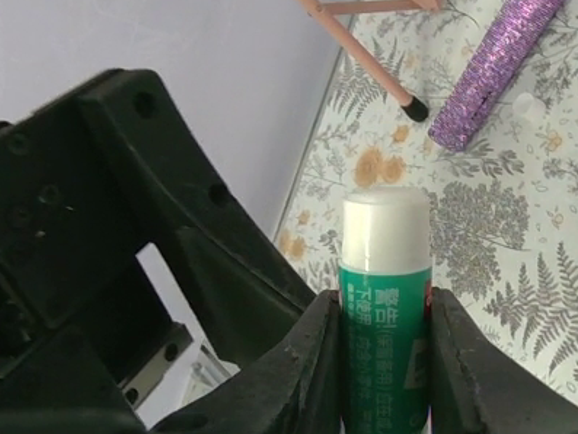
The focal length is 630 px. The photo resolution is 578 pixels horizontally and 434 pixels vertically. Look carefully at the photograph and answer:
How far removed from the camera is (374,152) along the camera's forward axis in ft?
2.23

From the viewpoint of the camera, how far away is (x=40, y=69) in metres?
0.70

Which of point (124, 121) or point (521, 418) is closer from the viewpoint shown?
point (521, 418)

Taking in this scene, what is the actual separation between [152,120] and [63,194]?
31mm

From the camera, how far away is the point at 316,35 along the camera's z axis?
842 mm

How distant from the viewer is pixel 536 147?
19.83 inches

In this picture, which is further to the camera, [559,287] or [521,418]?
[559,287]

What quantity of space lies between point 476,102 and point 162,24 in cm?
39.1

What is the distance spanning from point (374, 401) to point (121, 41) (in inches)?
26.75

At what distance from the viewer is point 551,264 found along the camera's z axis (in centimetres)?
46.8

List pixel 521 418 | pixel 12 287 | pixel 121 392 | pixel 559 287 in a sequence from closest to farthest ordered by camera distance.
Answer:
1. pixel 521 418
2. pixel 12 287
3. pixel 121 392
4. pixel 559 287

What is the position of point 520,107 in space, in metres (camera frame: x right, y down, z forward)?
(0.197, -0.094, 0.515)

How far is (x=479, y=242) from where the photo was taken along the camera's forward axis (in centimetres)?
53.2

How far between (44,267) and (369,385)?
0.10 m

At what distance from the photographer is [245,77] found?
0.82 meters

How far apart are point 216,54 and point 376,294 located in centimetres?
70.9

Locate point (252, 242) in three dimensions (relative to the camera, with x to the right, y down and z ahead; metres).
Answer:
(-0.010, 0.007, 0.187)

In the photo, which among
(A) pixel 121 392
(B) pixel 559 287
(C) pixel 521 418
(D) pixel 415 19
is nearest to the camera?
(C) pixel 521 418

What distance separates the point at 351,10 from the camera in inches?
22.67

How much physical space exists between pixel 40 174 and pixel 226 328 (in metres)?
0.07

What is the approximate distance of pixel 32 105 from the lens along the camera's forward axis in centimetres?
71.3

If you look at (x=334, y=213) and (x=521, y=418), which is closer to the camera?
(x=521, y=418)

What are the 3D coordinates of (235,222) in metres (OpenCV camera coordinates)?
(-0.015, 0.002, 0.188)
